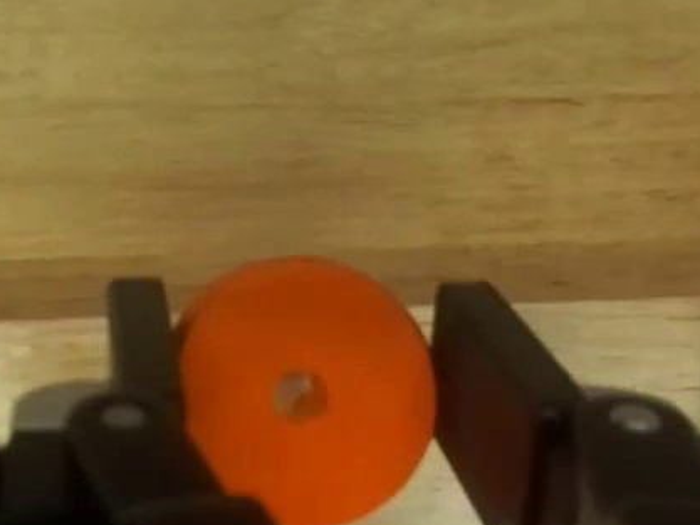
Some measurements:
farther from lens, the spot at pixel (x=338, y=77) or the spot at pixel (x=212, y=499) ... the spot at pixel (x=338, y=77)
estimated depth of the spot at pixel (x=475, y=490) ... 16.0 cm
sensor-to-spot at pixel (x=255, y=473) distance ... 16.6 cm
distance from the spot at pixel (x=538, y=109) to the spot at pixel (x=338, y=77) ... 3.5 cm
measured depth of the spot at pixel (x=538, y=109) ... 22.2 cm
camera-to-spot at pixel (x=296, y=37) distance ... 20.9 cm
